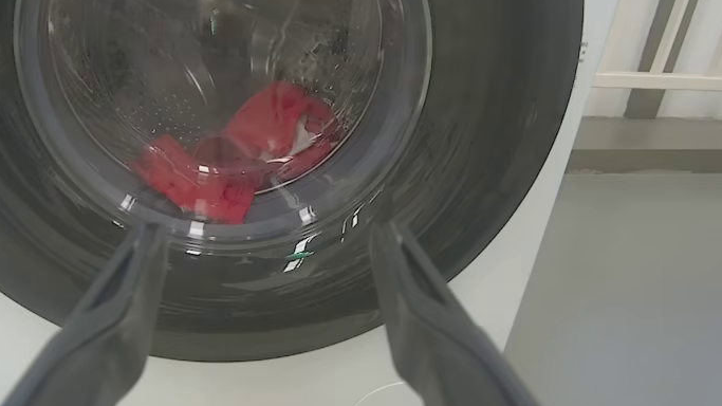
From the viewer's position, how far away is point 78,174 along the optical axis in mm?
381

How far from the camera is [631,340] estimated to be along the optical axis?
0.858 metres

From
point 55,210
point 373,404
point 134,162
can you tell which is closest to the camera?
point 55,210

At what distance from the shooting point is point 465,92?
376mm

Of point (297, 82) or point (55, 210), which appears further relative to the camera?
point (297, 82)

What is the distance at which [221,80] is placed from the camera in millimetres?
446

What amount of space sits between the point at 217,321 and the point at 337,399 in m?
0.186

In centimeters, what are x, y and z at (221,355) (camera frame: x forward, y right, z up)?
(43.6, -11.7, -12.8)

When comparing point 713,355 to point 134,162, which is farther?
point 713,355

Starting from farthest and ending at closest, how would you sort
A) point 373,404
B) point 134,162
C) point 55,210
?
point 373,404, point 134,162, point 55,210

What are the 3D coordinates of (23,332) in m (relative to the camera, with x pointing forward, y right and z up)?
(0.421, -0.292, -0.116)

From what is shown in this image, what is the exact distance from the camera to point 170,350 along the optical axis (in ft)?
1.401

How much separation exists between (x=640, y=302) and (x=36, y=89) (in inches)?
36.85

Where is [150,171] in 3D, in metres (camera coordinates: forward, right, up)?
(0.448, -0.189, 0.027)

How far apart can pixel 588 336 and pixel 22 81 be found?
2.690ft

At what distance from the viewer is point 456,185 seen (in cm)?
40.2

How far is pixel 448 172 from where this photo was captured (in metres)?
0.399

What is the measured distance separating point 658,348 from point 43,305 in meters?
0.828

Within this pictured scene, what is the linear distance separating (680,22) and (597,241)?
0.617m

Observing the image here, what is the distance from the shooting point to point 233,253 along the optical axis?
1.414 ft

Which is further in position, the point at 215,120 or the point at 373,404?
the point at 373,404

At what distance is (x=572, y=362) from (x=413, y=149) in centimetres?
53.4

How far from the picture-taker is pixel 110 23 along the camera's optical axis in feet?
1.245
